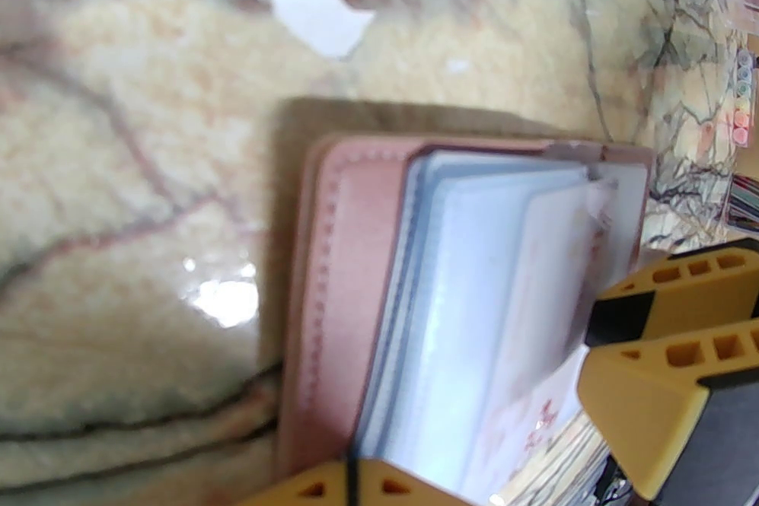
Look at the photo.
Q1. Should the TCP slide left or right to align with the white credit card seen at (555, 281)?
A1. right

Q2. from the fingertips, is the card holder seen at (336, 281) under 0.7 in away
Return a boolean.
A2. false

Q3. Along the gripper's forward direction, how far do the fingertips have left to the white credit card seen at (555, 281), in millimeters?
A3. around 32 mm

